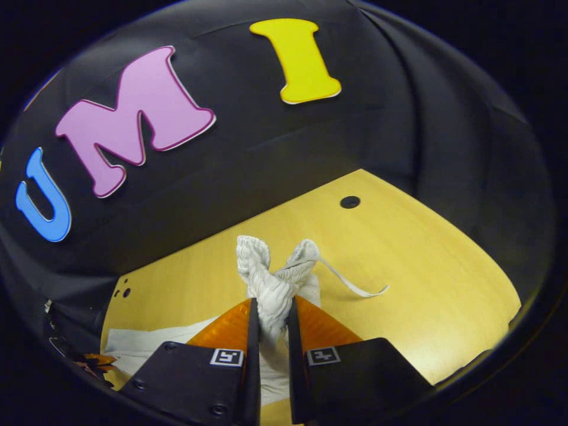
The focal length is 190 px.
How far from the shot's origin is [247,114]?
38.1cm

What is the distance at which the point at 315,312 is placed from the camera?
0.340 ft

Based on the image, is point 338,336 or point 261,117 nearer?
point 338,336

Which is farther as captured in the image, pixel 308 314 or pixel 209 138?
pixel 209 138

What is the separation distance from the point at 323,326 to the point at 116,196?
564 mm

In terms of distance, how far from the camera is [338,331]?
80mm

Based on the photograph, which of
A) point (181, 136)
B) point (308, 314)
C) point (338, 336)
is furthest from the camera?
point (181, 136)

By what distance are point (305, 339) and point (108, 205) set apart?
23.17 inches

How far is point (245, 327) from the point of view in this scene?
3.53 inches

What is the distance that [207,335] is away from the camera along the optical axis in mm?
76

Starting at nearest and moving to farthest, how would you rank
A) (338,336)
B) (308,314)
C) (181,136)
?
(338,336) → (308,314) → (181,136)

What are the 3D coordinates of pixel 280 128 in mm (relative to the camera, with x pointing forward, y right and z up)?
(427, -5, 237)

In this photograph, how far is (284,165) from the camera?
483 millimetres

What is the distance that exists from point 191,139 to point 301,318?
0.443 m

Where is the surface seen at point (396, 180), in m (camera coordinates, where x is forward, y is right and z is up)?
(0.510, 0.351, 0.117)

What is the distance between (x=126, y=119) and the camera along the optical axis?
0.278 m

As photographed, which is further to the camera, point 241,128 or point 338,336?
point 241,128

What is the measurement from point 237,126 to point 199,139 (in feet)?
0.317

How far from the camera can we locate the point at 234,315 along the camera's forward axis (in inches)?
4.10

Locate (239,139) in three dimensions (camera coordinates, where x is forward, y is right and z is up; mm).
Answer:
(414, -103, 199)

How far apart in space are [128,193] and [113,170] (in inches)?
3.35

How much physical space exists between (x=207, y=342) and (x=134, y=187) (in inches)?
19.23

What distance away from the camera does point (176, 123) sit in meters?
0.335
